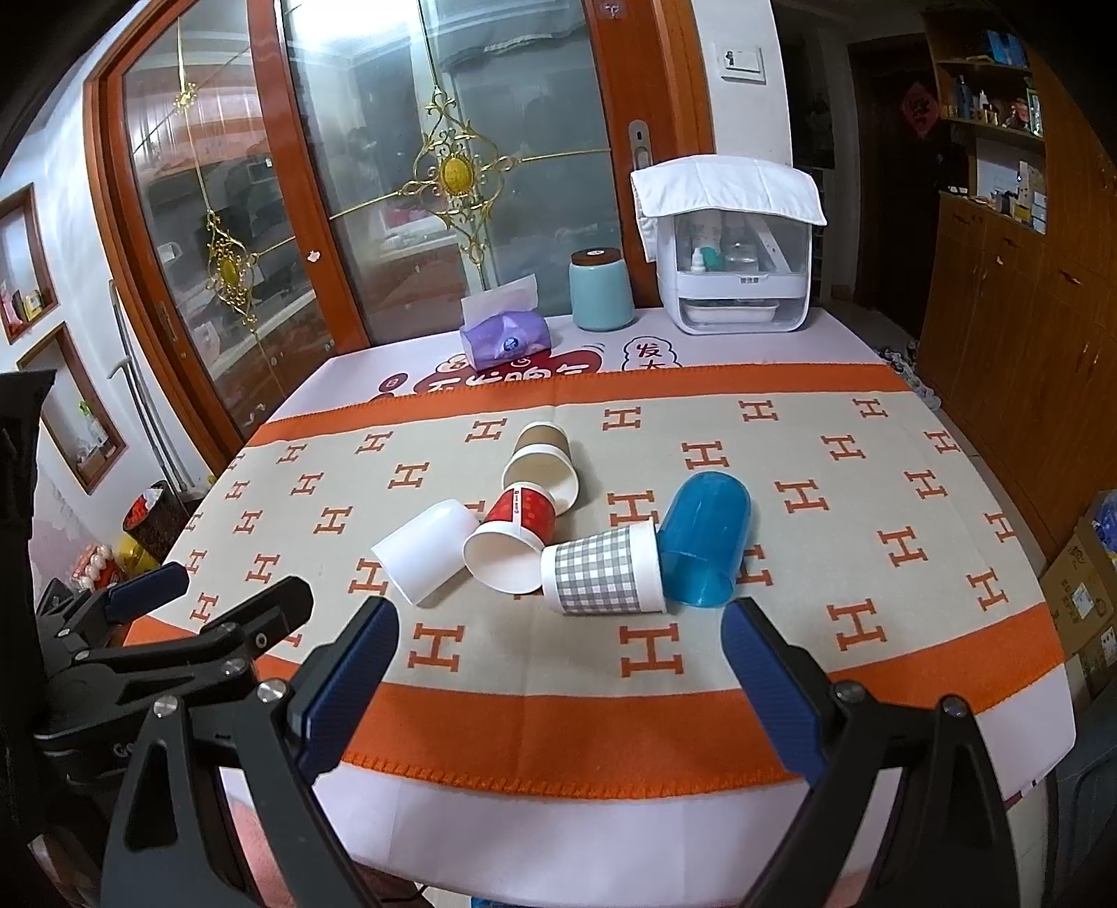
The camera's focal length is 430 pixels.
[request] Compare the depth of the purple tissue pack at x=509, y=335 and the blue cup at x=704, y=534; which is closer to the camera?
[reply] The blue cup.
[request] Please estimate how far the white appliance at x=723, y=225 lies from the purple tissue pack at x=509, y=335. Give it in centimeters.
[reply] 39.0 cm.
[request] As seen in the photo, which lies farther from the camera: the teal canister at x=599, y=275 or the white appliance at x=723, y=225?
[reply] The teal canister.
